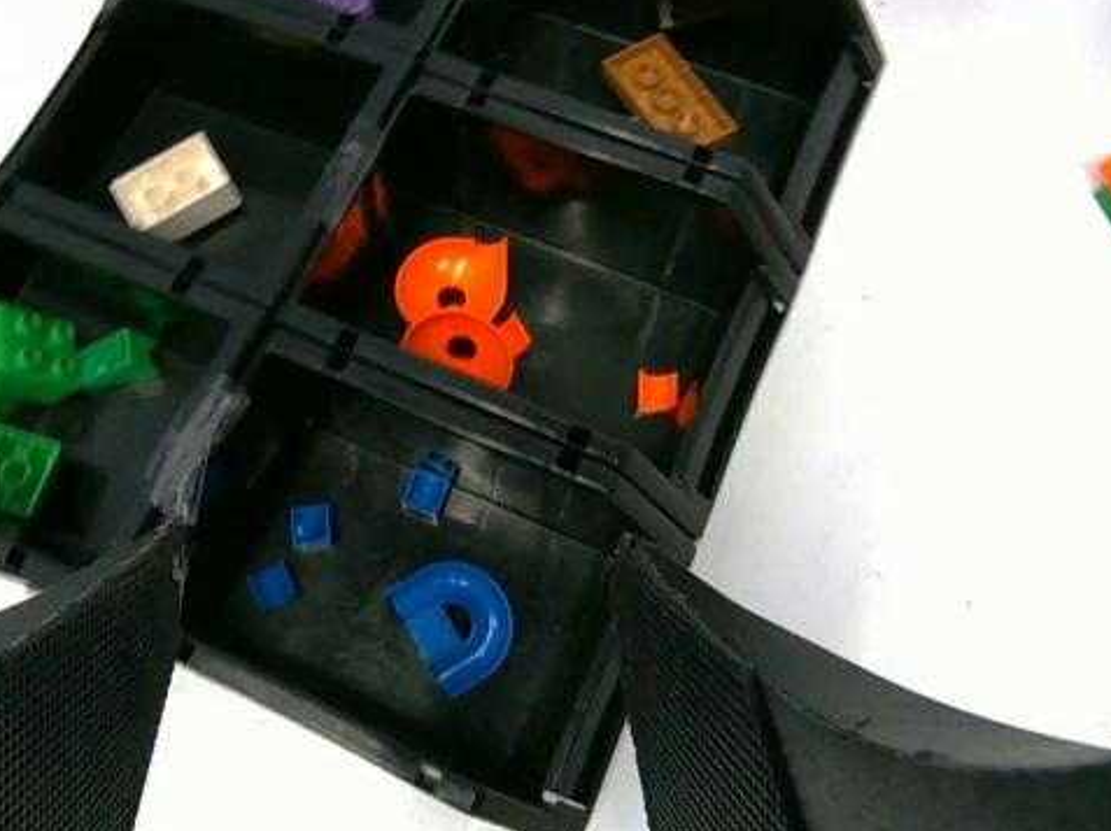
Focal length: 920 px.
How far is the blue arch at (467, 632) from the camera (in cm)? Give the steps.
Real span ~ 4.7 cm
Edge pixels: (429, 565), (490, 673)
Span in pixels = sqrt((490 - 429)**2 + (673 - 565)**2) = 124 px
Depth = focal length * real span / span in pixels = 920 * 4.7 / 124 = 34.9 cm
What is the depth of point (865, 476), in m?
0.380
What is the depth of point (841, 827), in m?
0.066
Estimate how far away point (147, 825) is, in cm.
35.6
